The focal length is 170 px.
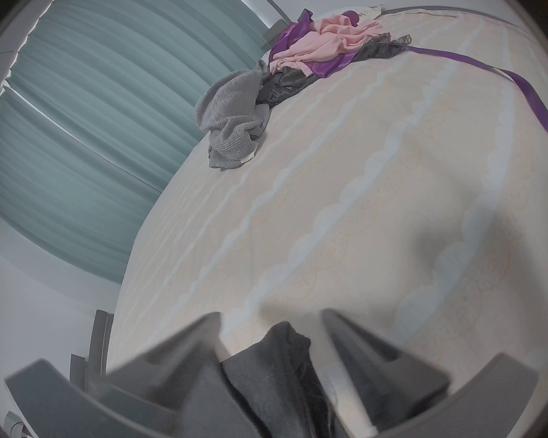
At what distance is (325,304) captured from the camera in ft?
0.28

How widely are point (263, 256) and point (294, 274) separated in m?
0.04

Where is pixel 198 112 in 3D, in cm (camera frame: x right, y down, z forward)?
(-15.3, -22.0, 29.0)

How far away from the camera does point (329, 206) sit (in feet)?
0.39

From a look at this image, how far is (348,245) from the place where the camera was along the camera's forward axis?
0.10 meters

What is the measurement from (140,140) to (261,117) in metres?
1.40

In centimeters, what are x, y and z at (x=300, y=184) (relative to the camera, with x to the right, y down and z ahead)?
(2.5, -3.1, 15.0)

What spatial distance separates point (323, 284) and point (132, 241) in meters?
2.19

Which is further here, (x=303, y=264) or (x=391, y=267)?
(x=303, y=264)

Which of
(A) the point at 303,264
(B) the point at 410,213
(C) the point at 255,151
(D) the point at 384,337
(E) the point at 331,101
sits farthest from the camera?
(C) the point at 255,151

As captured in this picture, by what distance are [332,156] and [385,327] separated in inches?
5.27

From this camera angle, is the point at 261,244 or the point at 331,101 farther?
the point at 331,101

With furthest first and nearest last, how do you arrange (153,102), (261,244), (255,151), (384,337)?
(153,102) → (255,151) → (261,244) → (384,337)

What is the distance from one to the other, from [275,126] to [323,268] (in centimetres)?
24.9

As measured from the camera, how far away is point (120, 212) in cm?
129.5

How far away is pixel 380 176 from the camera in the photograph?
103mm

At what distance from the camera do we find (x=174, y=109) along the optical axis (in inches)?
41.42

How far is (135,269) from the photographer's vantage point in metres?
0.53

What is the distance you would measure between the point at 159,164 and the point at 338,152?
5.216 ft

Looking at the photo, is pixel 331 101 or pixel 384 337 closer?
pixel 384 337

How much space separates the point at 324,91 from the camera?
225mm

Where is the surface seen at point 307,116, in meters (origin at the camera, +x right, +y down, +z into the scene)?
(0.047, -0.143, 0.211)

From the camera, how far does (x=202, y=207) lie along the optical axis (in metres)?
0.28
